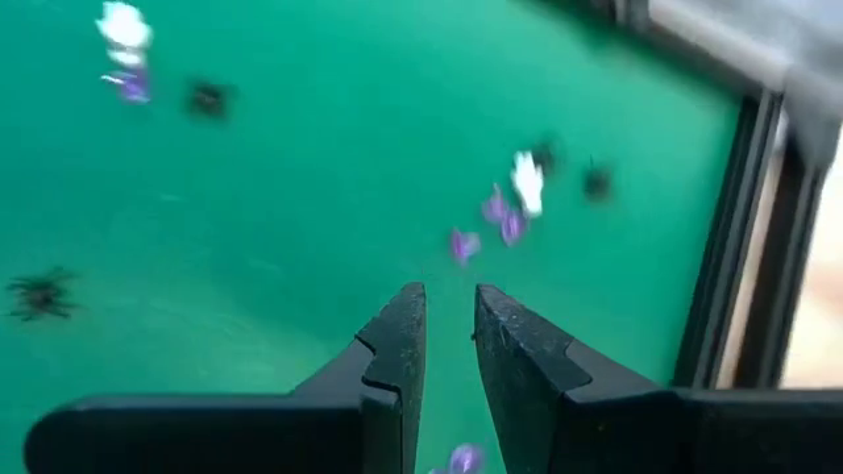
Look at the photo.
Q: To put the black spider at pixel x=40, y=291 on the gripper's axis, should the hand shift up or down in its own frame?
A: down
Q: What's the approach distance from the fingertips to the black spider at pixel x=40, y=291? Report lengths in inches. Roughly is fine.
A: 4 inches
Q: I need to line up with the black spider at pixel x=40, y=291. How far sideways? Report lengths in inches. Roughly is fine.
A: left by 9 inches
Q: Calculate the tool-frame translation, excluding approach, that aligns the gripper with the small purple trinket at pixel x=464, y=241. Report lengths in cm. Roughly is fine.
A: right by 2 centimetres, down by 5 centimetres
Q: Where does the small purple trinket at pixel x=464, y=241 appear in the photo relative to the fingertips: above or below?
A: above
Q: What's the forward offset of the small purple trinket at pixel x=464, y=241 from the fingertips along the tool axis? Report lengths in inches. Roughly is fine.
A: 7 inches
